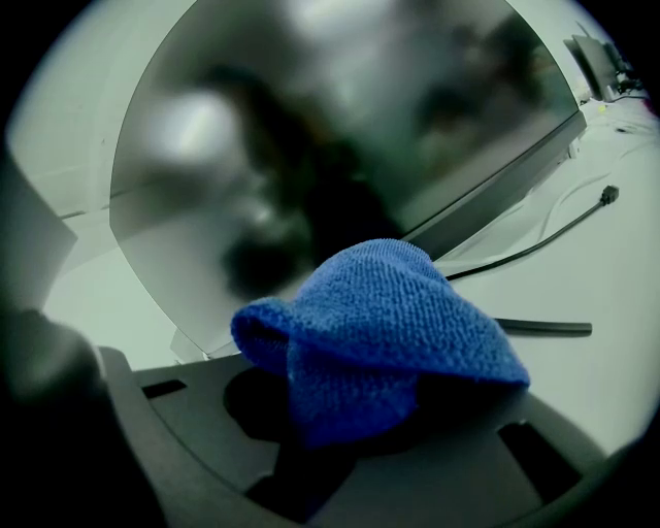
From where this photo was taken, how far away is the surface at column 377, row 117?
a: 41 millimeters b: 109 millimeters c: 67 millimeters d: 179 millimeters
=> d
